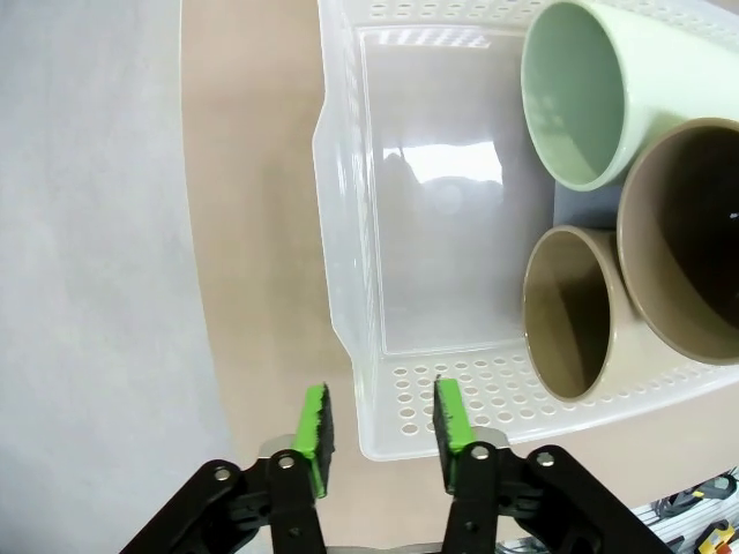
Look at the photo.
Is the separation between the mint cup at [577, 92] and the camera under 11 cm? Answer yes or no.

no

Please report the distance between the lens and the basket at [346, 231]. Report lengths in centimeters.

15.0 cm

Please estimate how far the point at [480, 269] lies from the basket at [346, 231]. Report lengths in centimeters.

11.0 cm

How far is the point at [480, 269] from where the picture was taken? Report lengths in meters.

0.233 m

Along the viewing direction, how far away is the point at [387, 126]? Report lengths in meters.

0.204 m

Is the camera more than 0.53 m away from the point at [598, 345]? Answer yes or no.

no

